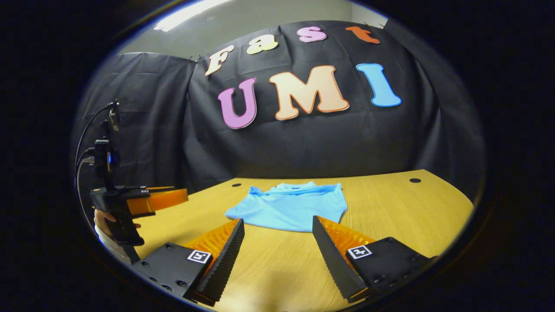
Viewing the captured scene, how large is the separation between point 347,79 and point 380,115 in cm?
24.9

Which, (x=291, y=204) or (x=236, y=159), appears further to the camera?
(x=236, y=159)

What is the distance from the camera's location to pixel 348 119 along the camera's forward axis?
21.42 inches

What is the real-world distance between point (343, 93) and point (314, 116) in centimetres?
19.8

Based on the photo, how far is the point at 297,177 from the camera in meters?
0.707

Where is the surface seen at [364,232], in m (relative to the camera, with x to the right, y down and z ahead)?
(0.186, 0.177, 0.216)

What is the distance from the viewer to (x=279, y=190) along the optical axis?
53.5cm

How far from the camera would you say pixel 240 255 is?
206 millimetres

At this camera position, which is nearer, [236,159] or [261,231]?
[261,231]

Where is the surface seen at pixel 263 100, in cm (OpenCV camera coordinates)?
(-7.5, -35.7, 67.6)

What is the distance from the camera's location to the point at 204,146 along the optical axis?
88.1 cm

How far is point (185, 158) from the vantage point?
0.957 m

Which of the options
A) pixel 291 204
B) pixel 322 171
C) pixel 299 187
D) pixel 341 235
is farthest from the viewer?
pixel 322 171

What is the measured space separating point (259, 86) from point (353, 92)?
1.608ft

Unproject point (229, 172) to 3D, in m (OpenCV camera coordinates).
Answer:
(-0.309, 0.094, 0.856)

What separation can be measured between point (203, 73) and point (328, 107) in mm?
1026

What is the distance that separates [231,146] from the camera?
2.621 feet

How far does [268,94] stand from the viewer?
65.9 cm

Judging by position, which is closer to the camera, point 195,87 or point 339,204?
point 339,204

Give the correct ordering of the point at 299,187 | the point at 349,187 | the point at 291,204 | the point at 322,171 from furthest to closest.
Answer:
the point at 322,171 → the point at 299,187 → the point at 349,187 → the point at 291,204

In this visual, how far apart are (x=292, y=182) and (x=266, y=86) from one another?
59.5 cm

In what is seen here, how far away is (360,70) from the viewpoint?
0.465m

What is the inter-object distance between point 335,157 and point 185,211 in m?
0.681
